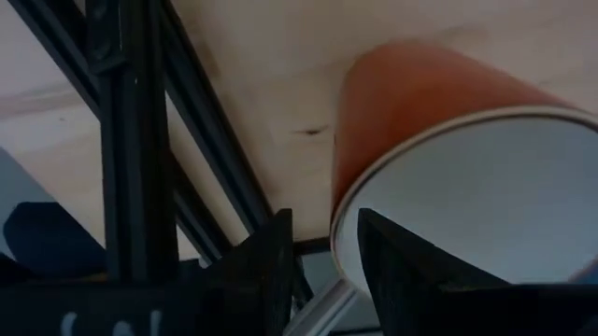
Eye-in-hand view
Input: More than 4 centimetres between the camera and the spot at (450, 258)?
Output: yes
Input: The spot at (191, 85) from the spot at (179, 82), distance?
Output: ~0.7 centimetres
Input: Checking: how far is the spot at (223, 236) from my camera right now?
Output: It's about 28.6 centimetres away.
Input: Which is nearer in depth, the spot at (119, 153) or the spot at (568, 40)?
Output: the spot at (119, 153)
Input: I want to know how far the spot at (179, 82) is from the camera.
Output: Roughly 18.9 centimetres.
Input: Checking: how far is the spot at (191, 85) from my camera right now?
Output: Depth: 19.1 centimetres.
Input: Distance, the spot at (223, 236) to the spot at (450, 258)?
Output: Straight line: 24.6 centimetres.
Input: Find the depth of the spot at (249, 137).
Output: I'd say 22.9 centimetres.
